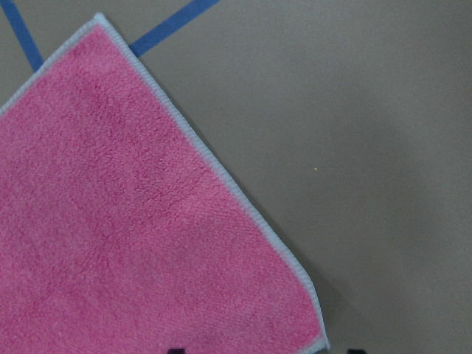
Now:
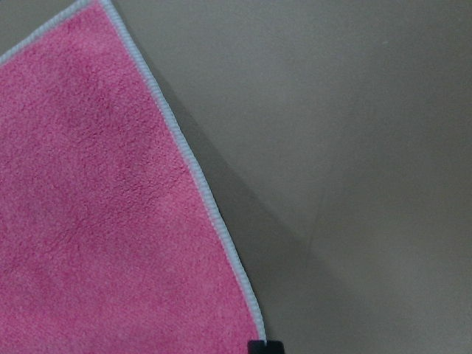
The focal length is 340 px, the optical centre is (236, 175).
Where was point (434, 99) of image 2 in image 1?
out of view
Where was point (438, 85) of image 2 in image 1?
out of view
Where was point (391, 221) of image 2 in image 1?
out of view
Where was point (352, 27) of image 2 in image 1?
out of view
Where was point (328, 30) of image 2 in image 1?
out of view
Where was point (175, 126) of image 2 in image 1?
moved
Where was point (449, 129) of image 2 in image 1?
out of view
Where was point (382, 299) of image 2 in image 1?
out of view
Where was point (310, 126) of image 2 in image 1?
out of view
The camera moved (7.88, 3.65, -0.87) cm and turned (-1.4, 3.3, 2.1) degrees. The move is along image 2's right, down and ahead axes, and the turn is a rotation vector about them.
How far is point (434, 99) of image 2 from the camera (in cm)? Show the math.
In image 1: out of view, so can't triangulate
Depth ≈ 18.1 cm
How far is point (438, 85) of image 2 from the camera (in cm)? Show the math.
In image 1: out of view, so can't triangulate
Depth ≈ 18.1 cm
